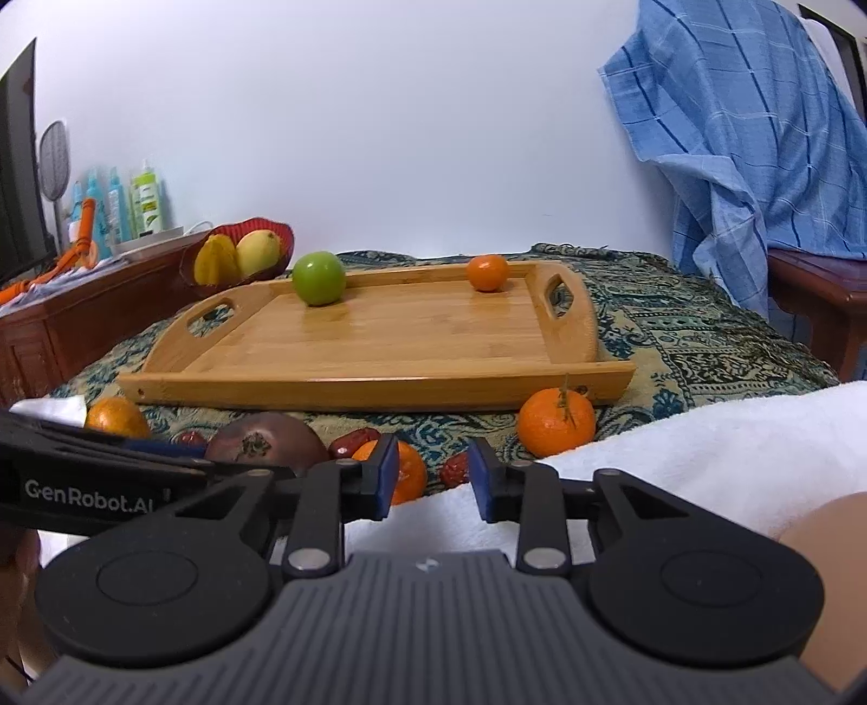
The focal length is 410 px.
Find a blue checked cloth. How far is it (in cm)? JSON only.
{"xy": [724, 94], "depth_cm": 48.0}
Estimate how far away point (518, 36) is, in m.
0.625
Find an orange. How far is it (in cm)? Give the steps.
Location: (486, 270)
Endpoints: (467, 273), (508, 273)
Span in pixels = 508 - 467 = 41 px
True span: about 4.1 cm
Depth = focal length * true span / span in pixels = 410 * 4.1 / 41 = 41.0 cm
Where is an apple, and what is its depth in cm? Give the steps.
Location: (317, 275)
Endpoints: (312, 252), (325, 304)
Span in pixels = sqrt((325 - 312)^2 + (304 - 252)^2) = 54 px
True span: about 5.7 cm
Depth = focal length * true span / span in pixels = 410 * 5.7 / 54 = 43.3 cm
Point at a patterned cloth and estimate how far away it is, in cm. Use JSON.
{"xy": [697, 348], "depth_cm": 27.1}
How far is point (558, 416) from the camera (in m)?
0.188
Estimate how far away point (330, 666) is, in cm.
3.5
